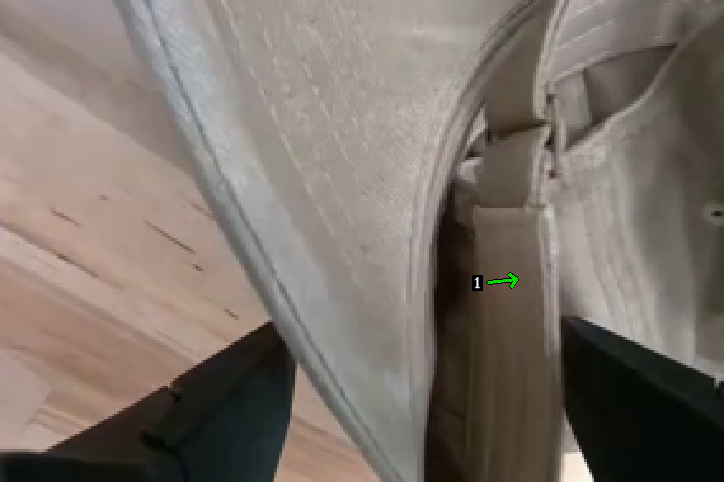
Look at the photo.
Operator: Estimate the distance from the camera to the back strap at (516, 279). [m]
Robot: Approximately 0.101 m.
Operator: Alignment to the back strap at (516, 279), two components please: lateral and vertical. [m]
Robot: Translate 0.015 m to the right and 0.014 m up.
